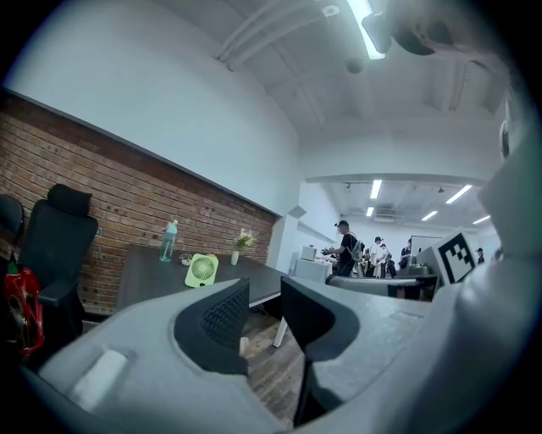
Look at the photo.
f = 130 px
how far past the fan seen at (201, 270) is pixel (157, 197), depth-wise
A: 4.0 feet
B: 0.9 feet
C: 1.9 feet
B
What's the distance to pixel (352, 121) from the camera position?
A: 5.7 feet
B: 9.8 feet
A
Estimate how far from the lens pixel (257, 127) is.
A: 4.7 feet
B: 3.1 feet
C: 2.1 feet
A
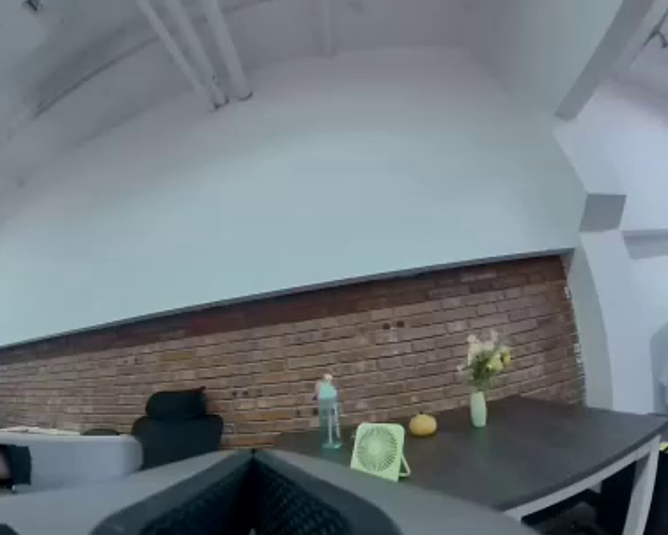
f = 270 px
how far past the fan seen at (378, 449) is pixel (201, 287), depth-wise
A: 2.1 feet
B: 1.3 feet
A
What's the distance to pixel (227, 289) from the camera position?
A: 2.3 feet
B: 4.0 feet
B
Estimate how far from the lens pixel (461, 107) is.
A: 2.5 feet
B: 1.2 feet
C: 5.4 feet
C
